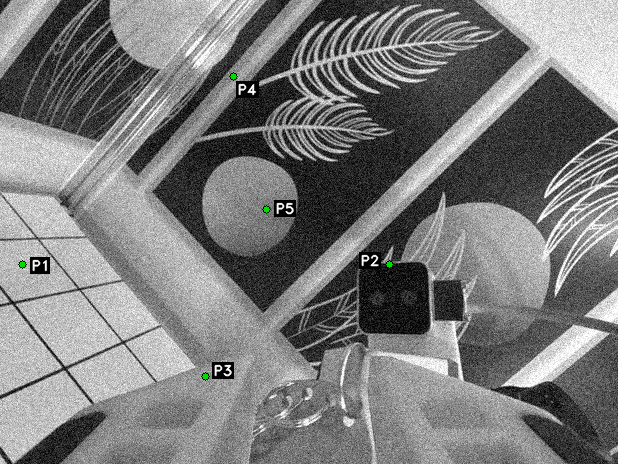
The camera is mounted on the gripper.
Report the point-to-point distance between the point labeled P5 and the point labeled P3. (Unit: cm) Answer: roughly 60.3 cm
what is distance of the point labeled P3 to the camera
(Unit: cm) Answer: roughly 7.8 cm
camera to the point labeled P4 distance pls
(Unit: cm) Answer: roughly 68.0 cm
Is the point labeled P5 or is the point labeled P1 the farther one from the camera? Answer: the point labeled P5
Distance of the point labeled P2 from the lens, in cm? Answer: roughly 22.6 cm
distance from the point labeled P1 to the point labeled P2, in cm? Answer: roughly 49.9 cm
